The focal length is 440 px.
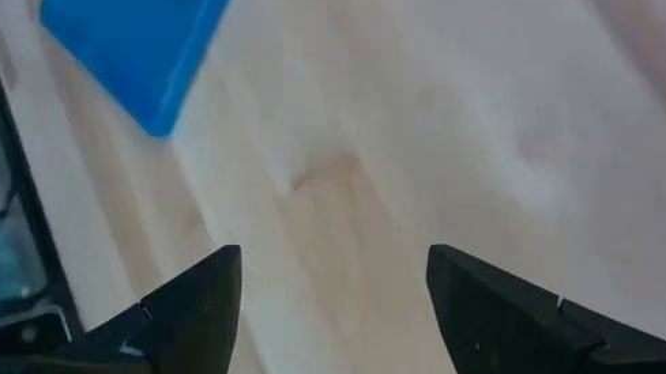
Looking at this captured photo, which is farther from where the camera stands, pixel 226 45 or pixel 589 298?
pixel 226 45

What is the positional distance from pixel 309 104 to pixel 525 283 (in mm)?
121

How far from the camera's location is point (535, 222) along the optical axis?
0.144 m

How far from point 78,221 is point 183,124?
117 millimetres

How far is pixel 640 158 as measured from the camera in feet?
0.426

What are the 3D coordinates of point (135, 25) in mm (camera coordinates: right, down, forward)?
(-104, -85, 228)

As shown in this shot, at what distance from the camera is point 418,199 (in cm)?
16.3

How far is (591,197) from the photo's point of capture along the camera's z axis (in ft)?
0.447

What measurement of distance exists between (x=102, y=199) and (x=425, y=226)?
0.653ft

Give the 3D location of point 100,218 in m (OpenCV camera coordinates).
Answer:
(-0.143, 0.019, 0.263)

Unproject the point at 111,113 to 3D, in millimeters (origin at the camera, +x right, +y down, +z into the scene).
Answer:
(-130, -43, 252)

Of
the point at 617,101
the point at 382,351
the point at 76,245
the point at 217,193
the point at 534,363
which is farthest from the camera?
the point at 76,245

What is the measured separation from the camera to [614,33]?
0.132 m

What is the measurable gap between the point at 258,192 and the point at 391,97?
0.074m

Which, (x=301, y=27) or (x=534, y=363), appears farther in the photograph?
(x=301, y=27)

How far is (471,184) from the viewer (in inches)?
6.03

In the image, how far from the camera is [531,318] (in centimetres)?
7.0

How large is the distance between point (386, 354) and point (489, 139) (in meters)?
0.089

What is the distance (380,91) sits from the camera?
0.168 meters

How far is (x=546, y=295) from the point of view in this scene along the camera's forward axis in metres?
0.079

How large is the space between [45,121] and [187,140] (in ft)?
0.465

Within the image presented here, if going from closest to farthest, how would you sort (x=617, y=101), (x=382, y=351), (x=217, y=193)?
(x=617, y=101) < (x=382, y=351) < (x=217, y=193)

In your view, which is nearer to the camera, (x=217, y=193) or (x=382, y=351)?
(x=382, y=351)
